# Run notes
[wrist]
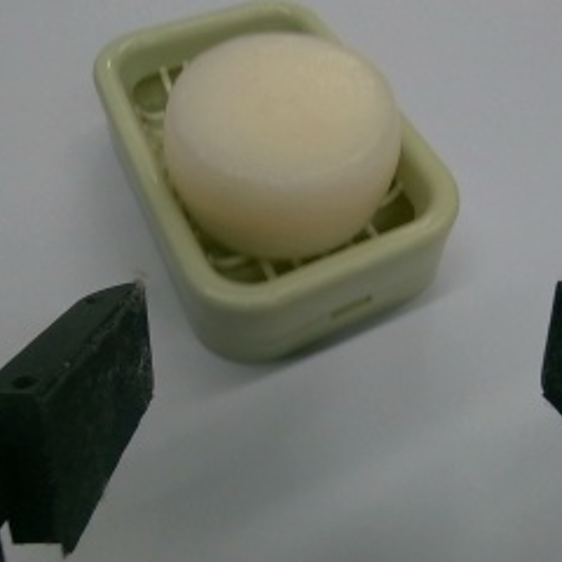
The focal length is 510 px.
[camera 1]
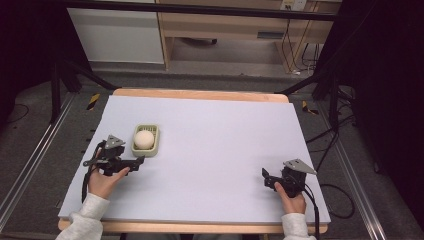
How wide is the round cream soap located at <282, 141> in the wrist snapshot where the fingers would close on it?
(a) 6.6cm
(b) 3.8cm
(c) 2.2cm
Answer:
a
